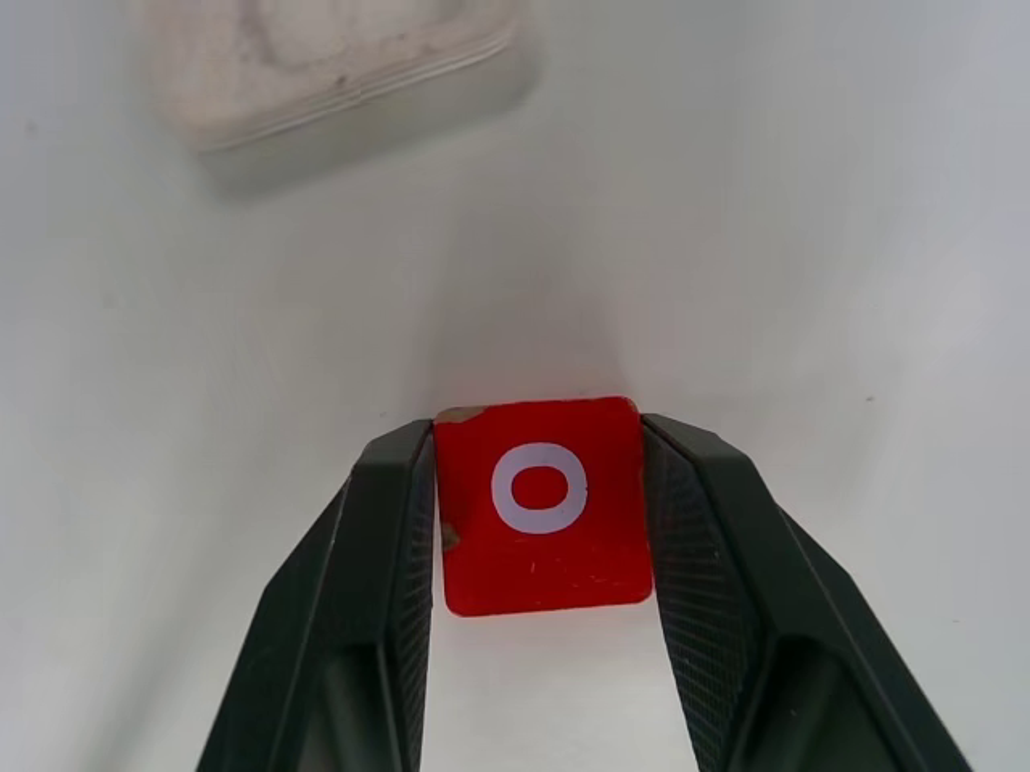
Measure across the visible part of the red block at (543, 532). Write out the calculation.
Real size ≈ 3.2 cm
Endpoints: (535, 402), (549, 608)
Size in the image = √((549 − 535)² + (608 − 402)²) = 206 px
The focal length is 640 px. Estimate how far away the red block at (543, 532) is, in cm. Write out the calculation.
Distance = focal length × real size / size in the image = 640 × 3.2 / 206 = 9.9 cm
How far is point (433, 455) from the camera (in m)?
0.096
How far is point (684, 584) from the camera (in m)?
0.078
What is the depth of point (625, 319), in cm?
10.7
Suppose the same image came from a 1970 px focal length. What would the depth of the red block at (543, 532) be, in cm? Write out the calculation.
Distance = focal length × real size / size in the image = 1970 × 3.2 / 206 = 30.6 cm
